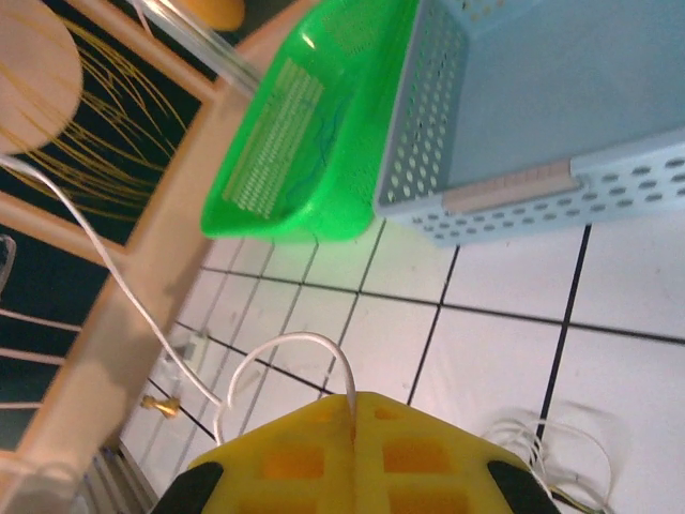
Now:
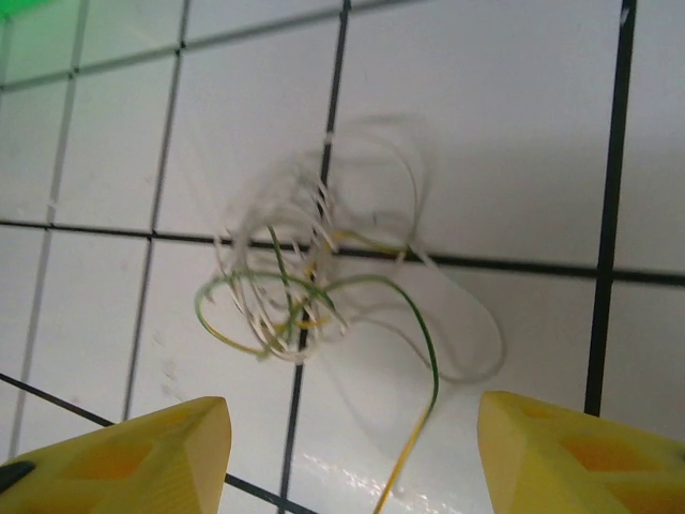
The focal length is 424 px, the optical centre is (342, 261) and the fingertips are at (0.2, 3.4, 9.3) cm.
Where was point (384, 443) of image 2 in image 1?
out of view
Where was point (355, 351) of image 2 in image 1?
out of view
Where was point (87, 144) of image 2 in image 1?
[360, 343]
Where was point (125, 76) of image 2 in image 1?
[396, 308]
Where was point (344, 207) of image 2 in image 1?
[553, 459]
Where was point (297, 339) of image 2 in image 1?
out of view
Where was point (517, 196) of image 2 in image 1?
out of view
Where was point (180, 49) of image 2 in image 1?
[440, 305]
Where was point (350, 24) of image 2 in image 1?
[568, 332]
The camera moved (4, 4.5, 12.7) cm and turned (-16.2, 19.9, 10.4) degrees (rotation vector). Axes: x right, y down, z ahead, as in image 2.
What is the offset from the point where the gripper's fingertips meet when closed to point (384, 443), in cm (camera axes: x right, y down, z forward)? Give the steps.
Match in image 1: out of view, so can't triangulate
Estimated depth ≈ 14.7 cm
Right of the camera = (x − centre x) × depth / focal length = (384 − 342) × 14.7 / 424 = 1.5 cm
Down from the camera = (y − centre y) × depth / focal length = (443 − 261) × 14.7 / 424 = 6.3 cm
From the fingertips = (right, down, depth) − fingertips = (1.5, 6.3, 14.7) − (0.2, 3.4, 9.3) = (1.3, 2.9, 5.4) cm
Between the fingers? no
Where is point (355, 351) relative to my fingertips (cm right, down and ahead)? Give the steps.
Match in image 1: out of view, so can't triangulate
Estimated depth ≈ 15.6 cm
Right of the camera = (x − centre x) × depth / focal length = (355 − 342) × 15.6 / 424 = 0.5 cm
Down from the camera = (y − centre y) × depth / focal length = (351 − 261) × 15.6 / 424 = 3.3 cm
From the fingertips = (right, down, depth) − fingertips = (0.5, 3.3, 15.6) − (0.2, 3.4, 9.3) = (0.3, -0.1, 6.3) cm
Between the fingers? no
